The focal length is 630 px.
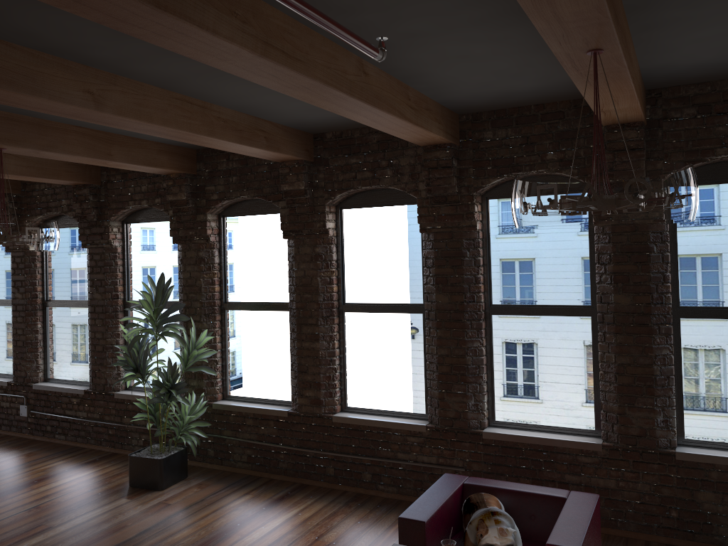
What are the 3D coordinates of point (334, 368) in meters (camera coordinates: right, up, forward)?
(-0.28, -1.20, 6.08)

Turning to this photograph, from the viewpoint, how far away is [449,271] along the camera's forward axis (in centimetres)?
548

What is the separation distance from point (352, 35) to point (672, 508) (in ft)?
14.0

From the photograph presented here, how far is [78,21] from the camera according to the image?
3.10 metres

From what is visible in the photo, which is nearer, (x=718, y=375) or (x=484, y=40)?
(x=484, y=40)

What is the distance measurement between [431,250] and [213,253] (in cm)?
252

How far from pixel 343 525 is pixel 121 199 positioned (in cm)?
438

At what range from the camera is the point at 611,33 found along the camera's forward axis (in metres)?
2.71

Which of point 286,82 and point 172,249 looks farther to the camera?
point 172,249

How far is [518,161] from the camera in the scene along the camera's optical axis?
517 centimetres

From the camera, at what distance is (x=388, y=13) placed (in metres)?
3.10

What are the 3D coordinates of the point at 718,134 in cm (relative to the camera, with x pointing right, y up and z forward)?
(254, 79, 452)

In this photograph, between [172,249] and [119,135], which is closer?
[119,135]

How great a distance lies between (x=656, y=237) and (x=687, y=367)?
1025 mm

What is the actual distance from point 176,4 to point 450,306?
3.70 meters

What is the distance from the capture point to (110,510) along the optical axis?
5.61m

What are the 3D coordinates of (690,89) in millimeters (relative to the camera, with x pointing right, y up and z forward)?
(2385, 1124, 4599)

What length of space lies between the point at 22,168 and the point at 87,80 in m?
3.34

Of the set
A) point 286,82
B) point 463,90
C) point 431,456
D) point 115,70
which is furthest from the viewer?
point 431,456

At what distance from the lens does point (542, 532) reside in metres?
4.09

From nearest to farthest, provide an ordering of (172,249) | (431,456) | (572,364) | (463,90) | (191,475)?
(463,90) < (572,364) < (431,456) < (191,475) < (172,249)

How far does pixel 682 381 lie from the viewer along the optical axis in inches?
189

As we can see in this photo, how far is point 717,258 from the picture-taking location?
186 inches
